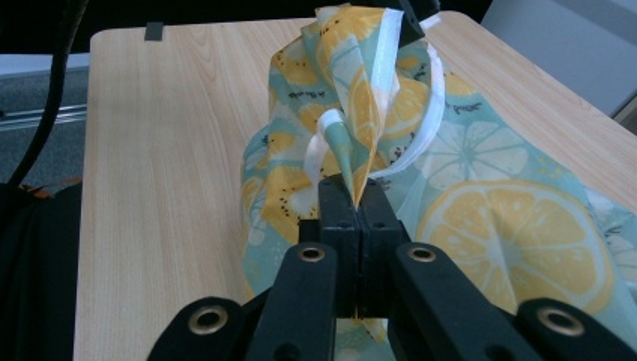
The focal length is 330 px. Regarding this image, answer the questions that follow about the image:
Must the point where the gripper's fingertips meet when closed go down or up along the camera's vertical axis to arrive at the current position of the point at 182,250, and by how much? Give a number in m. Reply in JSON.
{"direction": "down", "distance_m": 0.045}

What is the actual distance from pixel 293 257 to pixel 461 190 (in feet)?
0.289

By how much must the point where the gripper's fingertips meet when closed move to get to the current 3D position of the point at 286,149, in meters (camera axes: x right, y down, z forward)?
(-0.024, -0.021, 0.045)

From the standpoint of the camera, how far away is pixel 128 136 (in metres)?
0.309

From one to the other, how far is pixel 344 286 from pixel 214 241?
0.191 meters

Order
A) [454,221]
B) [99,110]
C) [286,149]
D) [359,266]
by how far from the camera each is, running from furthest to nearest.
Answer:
[99,110] → [286,149] → [454,221] → [359,266]

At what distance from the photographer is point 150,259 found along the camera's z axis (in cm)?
23.3

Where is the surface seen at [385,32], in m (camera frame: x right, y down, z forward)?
(0.024, -0.052, 0.114)

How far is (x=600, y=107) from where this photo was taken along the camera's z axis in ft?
3.960

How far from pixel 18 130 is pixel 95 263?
4.236ft

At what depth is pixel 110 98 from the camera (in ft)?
1.118

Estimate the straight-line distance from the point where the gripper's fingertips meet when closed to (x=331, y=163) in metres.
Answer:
0.017

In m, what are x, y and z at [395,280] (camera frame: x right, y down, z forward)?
(0.016, 0.021, 0.068)

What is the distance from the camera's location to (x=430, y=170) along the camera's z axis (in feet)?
0.439

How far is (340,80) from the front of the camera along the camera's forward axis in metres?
0.115

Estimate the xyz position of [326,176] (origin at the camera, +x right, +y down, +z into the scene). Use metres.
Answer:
(0.003, -0.001, 0.127)

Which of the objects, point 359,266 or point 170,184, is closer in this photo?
point 359,266

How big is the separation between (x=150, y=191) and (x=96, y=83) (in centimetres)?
17.6

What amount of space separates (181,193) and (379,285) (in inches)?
9.22

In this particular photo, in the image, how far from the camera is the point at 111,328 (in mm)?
201

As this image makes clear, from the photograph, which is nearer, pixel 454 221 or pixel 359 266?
pixel 359 266

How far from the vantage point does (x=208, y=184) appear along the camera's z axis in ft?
0.930

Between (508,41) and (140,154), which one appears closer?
(140,154)

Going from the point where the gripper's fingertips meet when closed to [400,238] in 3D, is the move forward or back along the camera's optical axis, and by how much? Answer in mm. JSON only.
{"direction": "back", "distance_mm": 33}

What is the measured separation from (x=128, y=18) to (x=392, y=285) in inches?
39.65

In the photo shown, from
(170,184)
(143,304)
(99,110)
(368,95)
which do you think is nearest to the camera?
(368,95)

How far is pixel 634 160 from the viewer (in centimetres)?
36.9
